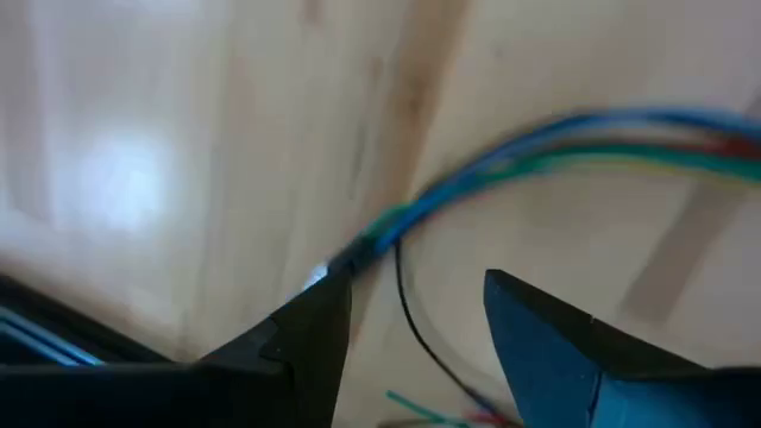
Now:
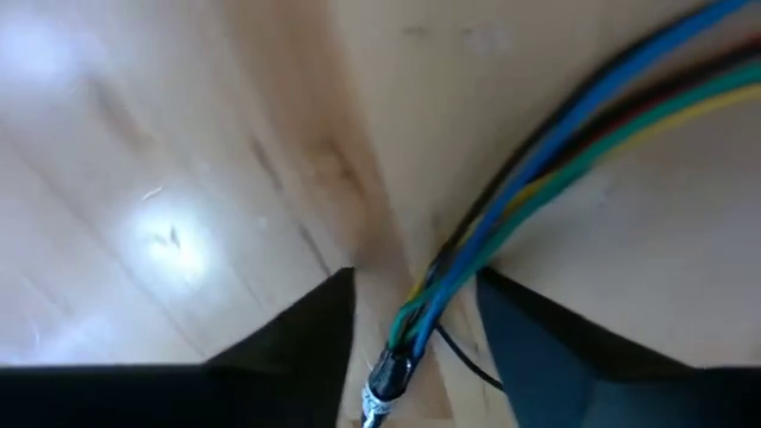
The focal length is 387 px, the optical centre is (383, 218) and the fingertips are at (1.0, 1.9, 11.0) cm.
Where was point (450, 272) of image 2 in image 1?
[432, 199]
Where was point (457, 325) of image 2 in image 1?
[411, 251]
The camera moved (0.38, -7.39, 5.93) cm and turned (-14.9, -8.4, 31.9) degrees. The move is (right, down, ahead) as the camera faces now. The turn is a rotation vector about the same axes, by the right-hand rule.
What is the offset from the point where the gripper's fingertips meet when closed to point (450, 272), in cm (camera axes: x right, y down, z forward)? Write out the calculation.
Match in image 1: (432, 199)
Lens distortion: small
Without the rotation = (432, 199) rotated by (14.9, 8.4, -31.9) degrees = (445, 56)
Disparity in y = 56 - 272 = -216 px
Pixels from centre = 56 - 218 = -162 px
Depth = (focal length · move down - pixels from centre · move ahead) / disparity = (387 · (-7.39) - (-162) · 5.93) / (-216) = (-2859.93 - (-960.66)) / (-216) = -1899.27 / (-216) = 8.8 cm
Right of the camera = (x - centre x) · depth / focal length = (450 - 383) · 8.8 / 387 = 1.5 cm
Down from the camera = (y - centre y) · depth / focal length = (272 - 218) · 8.8 / 387 = 1.2 cm
From the fingertips = (right, down, depth) - fingertips = (1.5, 1.2, 8.8) - (1.0, 1.9, 11.0) = (0.5, -0.7, -2.2) cm
Between the fingers? maybe
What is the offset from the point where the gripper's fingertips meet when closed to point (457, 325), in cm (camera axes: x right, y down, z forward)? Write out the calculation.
Match in image 1: (411, 251)
Lens distortion: small
Without the rotation = (411, 251) rotated by (14.9, 8.4, -31.9) degrees = (453, 117)
Disparity in y = 117 - 325 = -208 px
Pixels from centre = 117 - 218 = -101 px
Depth = (focal length · move down - pixels from centre · move ahead) / disparity = (387 · (-7.39) - (-101) · 5.93) / (-208) = (-2859.93 - (-598.93)) / (-208) = -2261 / (-208) = 10.9 cm
Right of the camera = (x - centre x) · depth / focal length = (457 - 383) · 10.9 / 387 = 2.1 cm
Down from the camera = (y - centre y) · depth / focal length = (325 - 218) · 10.9 / 387 = 3.0 cm
From the fingertips = (right, down, depth) - fingertips = (2.1, 3.0, 10.9) - (1.0, 1.9, 11.0) = (1.1, 1.1, -0.1) cm
Between the fingers? maybe
